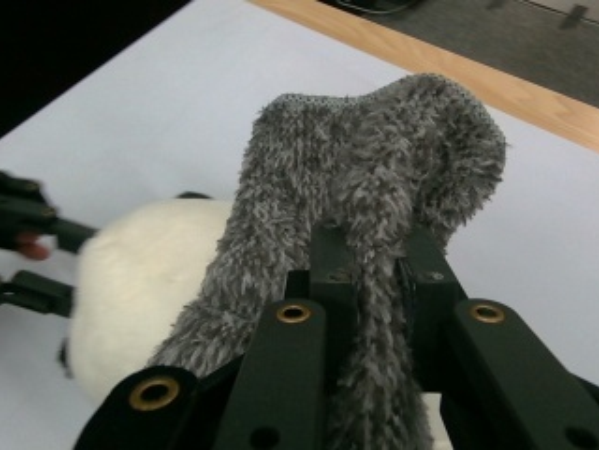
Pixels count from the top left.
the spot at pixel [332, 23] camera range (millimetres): 477
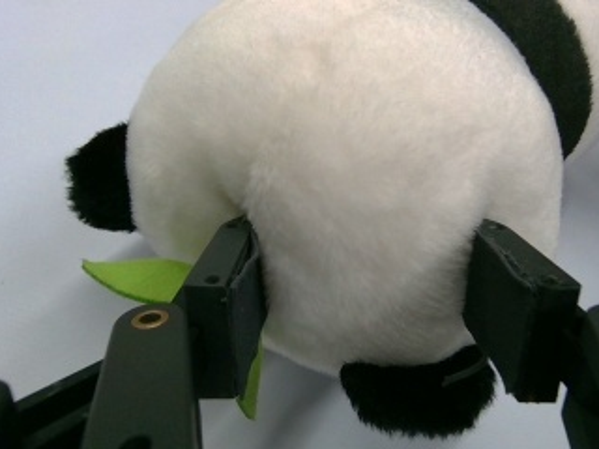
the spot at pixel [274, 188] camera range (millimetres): 95
